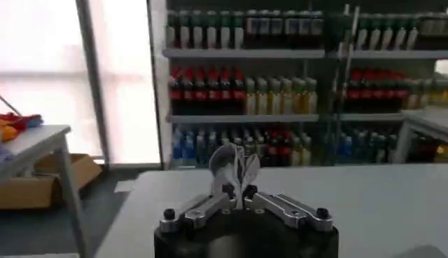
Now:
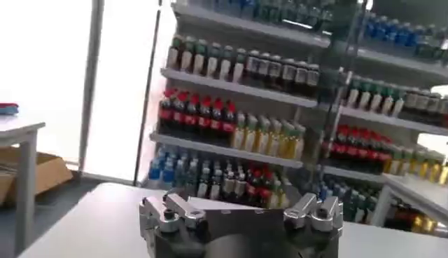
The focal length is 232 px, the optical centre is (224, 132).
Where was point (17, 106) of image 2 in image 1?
[39, 116]
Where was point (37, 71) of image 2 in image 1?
[42, 77]
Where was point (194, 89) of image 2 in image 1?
[198, 63]
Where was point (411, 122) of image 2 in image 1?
[427, 51]
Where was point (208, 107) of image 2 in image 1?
[216, 79]
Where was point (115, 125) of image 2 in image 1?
[128, 114]
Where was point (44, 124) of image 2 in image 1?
[69, 129]
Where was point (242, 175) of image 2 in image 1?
[261, 138]
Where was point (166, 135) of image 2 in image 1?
[180, 115]
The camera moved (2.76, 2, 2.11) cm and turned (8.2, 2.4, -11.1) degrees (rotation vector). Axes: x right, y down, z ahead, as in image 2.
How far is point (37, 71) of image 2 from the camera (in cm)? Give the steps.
Match in image 1: (42, 77)
Lens distortion: small
Corrected for the turn = (42, 77) rotated by (-8.2, -2.4, 11.1) degrees = (43, 75)
Shift in x = 43 − 37 = 6 px, too small to triangulate
Depth ≈ 179.7 cm
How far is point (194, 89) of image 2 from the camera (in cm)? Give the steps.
Match in image 1: (198, 63)
Lens distortion: small
Corrected for the turn = (198, 63) rotated by (-8.2, -2.4, 11.1) degrees = (199, 93)
Shift in x = 199 − 194 = 5 px, too small to triangulate
Depth ≈ 154.8 cm
